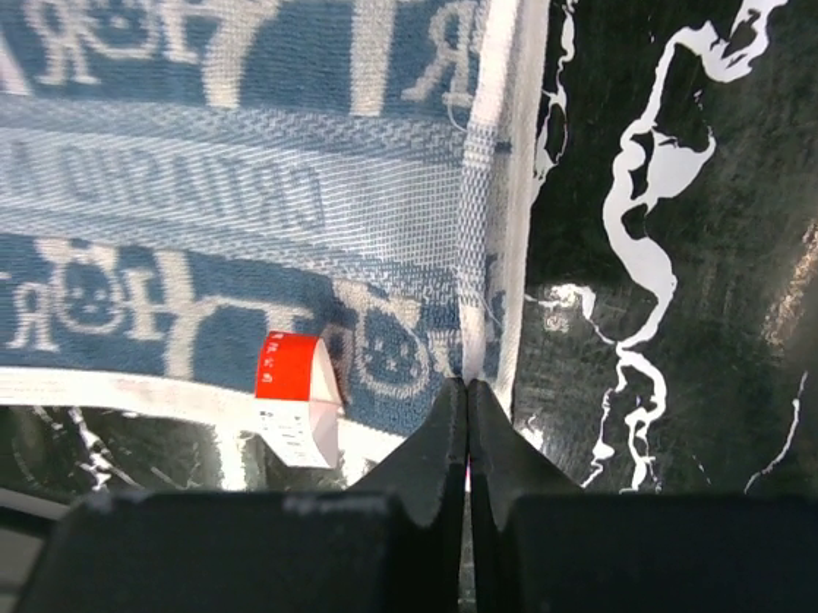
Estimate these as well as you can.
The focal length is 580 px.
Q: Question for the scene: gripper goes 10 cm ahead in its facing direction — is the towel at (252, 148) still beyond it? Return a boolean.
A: false
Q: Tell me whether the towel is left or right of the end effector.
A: left
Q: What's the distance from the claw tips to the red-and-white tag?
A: approximately 4.4 cm
